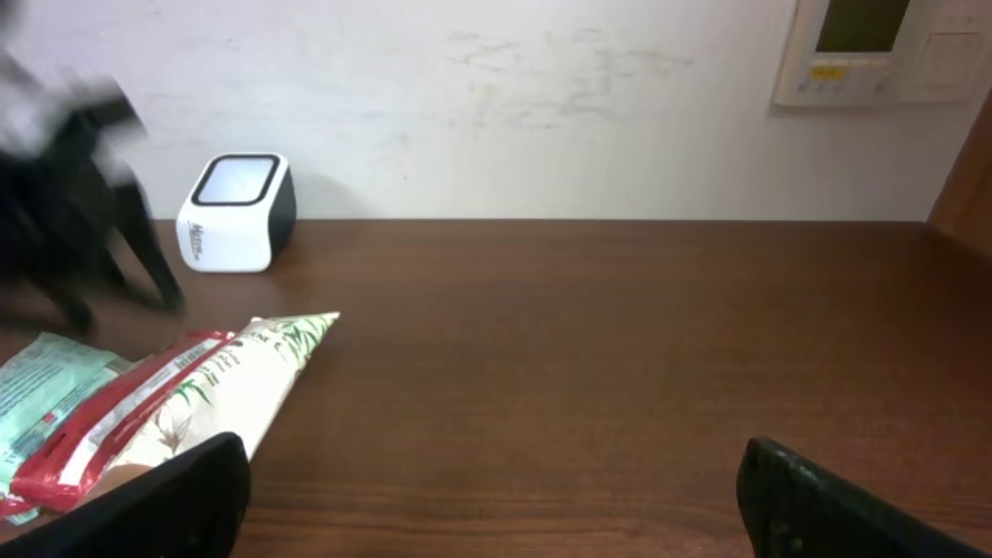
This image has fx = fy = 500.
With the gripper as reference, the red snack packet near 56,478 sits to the left.
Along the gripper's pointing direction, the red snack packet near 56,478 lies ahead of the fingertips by 0.125 metres.
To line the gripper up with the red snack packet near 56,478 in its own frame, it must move 0.138 metres down.
